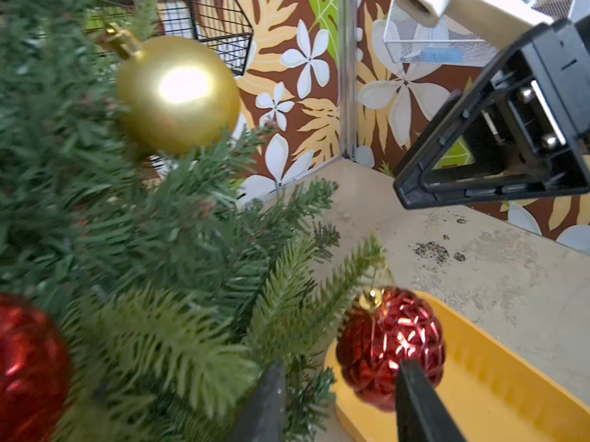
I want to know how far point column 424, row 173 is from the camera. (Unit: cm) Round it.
15 cm

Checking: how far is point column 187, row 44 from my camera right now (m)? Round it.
0.16 m

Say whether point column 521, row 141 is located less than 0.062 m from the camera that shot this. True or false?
false

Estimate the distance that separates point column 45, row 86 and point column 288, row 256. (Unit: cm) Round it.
13 cm

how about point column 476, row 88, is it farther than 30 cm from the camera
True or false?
false

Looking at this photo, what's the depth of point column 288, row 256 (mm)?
200 mm

